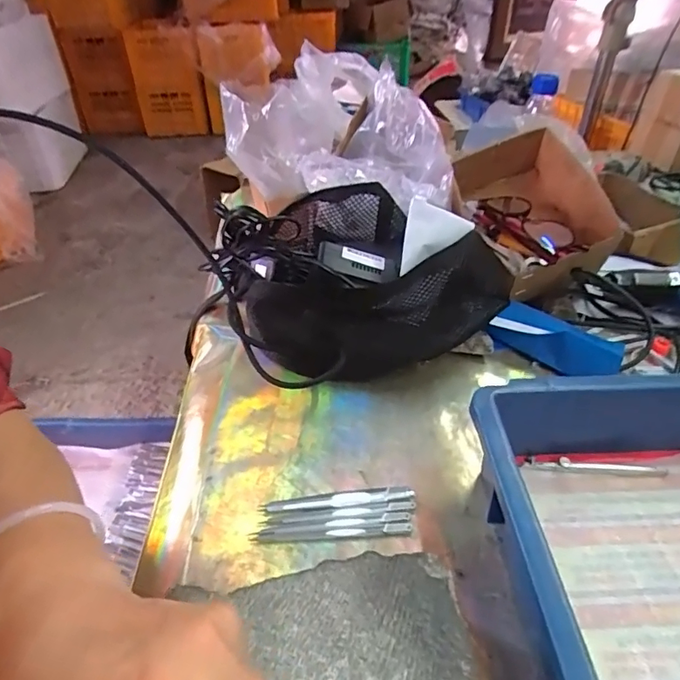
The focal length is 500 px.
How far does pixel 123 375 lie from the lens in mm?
1266

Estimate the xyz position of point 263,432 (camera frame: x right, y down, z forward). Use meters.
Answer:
(-0.063, 0.076, 0.412)

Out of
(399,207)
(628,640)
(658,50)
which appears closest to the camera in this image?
(628,640)

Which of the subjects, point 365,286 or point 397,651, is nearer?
point 397,651

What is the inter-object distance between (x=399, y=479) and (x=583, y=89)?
3.968 ft

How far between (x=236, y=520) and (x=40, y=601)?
16.0 cm

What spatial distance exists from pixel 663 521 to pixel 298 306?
1.021ft

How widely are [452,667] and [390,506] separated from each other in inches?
5.05

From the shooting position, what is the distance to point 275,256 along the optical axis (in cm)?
47.2

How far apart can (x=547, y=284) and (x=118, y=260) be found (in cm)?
170.0

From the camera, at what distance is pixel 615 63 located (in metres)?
1.073

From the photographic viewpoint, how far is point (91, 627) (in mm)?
174

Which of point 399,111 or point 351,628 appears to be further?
point 399,111

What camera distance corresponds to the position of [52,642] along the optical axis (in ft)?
0.566

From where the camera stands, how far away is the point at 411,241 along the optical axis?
416 millimetres

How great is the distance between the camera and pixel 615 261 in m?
0.564

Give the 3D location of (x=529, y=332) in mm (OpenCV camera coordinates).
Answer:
(170, -7, 451)

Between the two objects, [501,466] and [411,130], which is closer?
[501,466]

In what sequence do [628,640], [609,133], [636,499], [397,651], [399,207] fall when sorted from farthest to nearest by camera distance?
1. [609,133]
2. [399,207]
3. [636,499]
4. [628,640]
5. [397,651]

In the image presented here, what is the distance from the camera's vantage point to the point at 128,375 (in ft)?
4.157

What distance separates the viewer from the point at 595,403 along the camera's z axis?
0.348 metres

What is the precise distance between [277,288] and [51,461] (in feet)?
0.686

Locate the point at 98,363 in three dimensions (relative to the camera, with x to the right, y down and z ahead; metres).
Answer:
(-0.621, 0.059, 1.288)
